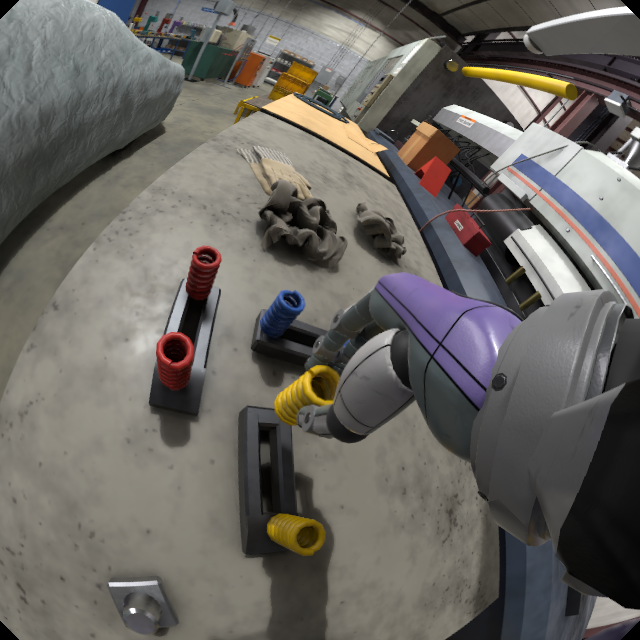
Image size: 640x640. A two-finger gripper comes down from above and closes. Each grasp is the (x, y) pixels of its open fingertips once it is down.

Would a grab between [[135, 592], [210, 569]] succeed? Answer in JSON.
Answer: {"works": false, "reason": "finger_hits_object"}

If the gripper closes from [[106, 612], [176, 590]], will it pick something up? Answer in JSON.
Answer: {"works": true}

